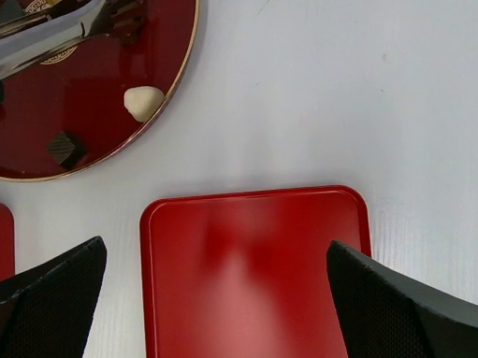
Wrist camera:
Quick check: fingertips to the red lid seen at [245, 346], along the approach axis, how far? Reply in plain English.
Still 0.8 in.
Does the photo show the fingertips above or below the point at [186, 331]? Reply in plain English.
In the photo, the fingertips are above the point at [186, 331].
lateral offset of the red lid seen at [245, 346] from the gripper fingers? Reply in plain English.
Estimate: 0.9 in right.
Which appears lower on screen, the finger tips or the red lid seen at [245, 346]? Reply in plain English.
In the photo, the red lid seen at [245, 346] appears lower than the finger tips.
